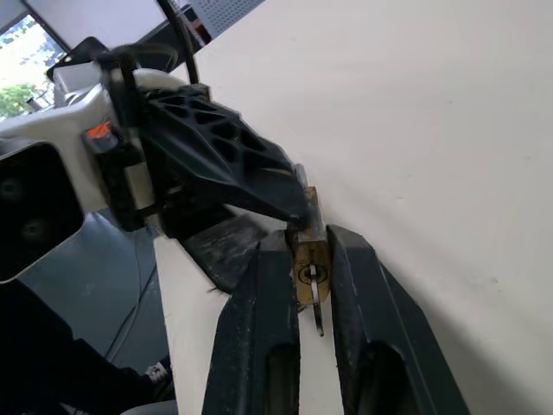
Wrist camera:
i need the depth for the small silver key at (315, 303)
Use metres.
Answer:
approximately 0.094m
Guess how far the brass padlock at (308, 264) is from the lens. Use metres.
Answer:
approximately 0.092m
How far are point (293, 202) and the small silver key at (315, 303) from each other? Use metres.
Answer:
approximately 0.029m
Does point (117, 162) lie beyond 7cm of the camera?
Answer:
yes
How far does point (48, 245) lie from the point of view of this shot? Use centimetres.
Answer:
approximately 12.3cm
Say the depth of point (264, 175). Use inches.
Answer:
approximately 3.9in
